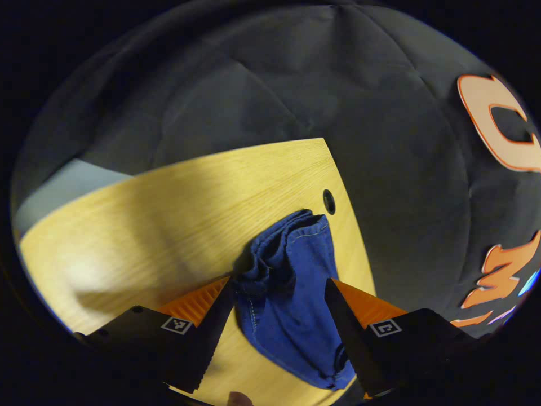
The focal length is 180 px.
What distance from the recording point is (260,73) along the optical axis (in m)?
0.38

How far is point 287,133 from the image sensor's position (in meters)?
0.52

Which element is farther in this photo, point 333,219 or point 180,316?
point 333,219

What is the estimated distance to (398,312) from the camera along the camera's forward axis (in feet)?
0.23

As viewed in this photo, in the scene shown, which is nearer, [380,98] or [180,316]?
[180,316]

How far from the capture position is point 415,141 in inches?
12.23

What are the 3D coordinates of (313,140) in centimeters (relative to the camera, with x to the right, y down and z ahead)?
(10.8, -18.2, 42.7)

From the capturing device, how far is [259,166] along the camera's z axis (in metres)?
0.24

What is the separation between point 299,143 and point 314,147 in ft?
0.26

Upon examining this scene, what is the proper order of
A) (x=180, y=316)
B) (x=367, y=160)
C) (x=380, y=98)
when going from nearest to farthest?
1. (x=180, y=316)
2. (x=380, y=98)
3. (x=367, y=160)

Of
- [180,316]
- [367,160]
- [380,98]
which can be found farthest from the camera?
[367,160]

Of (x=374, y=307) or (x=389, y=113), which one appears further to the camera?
(x=389, y=113)

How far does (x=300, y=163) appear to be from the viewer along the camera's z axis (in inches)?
13.18

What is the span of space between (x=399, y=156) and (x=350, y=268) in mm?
362

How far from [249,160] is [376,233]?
1.619ft

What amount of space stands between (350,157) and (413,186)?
8.01 inches

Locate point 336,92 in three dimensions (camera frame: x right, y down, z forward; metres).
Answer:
(0.167, -0.333, 0.366)

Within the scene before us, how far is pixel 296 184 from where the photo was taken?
1.005ft

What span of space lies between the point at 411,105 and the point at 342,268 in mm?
489

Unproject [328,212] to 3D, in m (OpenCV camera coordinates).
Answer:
(0.128, 0.023, 0.384)

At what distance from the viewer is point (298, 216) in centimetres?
25.5

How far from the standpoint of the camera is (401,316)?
0.197 ft

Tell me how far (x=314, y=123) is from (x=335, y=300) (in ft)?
1.65
